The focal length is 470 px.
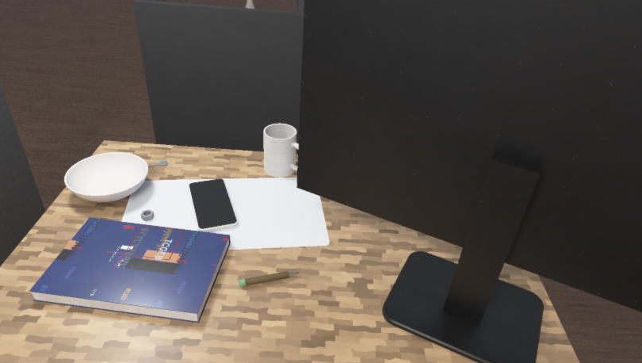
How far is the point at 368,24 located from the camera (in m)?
0.561

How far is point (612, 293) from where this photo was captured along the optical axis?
587mm

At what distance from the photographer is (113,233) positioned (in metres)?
0.778

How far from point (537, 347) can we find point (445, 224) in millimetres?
219

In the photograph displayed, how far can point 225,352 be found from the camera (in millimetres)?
633

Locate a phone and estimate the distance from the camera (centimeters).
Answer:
(212,205), 87.3 centimeters

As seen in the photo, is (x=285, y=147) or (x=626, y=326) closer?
(x=285, y=147)

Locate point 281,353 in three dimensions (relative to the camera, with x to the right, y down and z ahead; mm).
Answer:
(-53, 234, 636)

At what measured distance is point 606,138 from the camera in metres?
0.501

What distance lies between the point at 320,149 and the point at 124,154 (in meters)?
0.467

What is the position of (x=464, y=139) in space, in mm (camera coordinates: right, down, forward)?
(177, -52, 577)

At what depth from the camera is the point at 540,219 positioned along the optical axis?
582 mm

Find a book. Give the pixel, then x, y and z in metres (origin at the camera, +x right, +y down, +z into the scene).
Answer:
(135,269), at (-0.282, 0.135, 0.715)

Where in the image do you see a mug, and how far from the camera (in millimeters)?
[280,150], 938 millimeters

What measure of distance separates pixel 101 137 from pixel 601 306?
2.213 meters

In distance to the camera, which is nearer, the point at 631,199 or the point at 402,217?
the point at 631,199

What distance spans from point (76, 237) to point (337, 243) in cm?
43.1

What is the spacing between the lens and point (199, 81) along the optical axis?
130.1 centimetres

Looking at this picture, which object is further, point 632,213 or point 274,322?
point 274,322

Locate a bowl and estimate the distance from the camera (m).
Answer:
(106, 177), 0.930 m

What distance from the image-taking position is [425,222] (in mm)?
666
